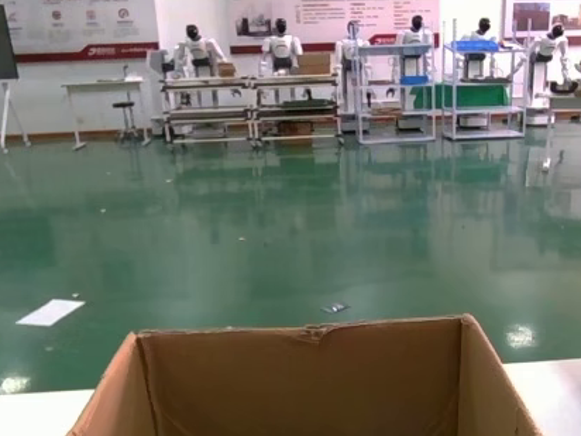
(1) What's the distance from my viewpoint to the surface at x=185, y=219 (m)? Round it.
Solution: About 4.1 m from the camera.
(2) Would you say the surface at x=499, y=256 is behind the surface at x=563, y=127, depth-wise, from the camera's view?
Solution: no
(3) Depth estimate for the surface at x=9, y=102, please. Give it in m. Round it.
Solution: 6.8 m.
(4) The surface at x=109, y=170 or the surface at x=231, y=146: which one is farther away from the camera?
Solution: The surface at x=231, y=146 is further.
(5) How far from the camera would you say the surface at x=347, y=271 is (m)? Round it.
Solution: That's 3.0 m.
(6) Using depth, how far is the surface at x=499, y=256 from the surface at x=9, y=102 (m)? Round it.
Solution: Estimated: 6.0 m.
